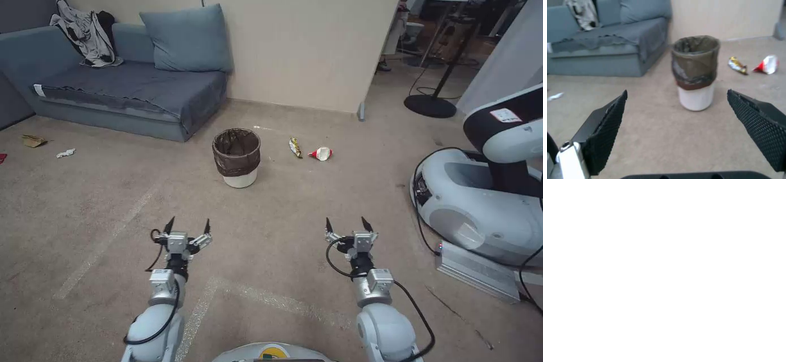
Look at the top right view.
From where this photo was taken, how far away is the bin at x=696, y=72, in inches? About 23.0 inches.
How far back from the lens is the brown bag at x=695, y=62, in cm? About 56.6 centimetres.
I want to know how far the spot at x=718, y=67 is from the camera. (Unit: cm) About 102.0 centimetres.
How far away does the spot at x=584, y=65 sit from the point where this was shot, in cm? About 132.3 centimetres.
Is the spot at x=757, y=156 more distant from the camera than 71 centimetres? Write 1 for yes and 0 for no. 0
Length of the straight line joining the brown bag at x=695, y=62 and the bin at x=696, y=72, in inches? About 1.5 inches.
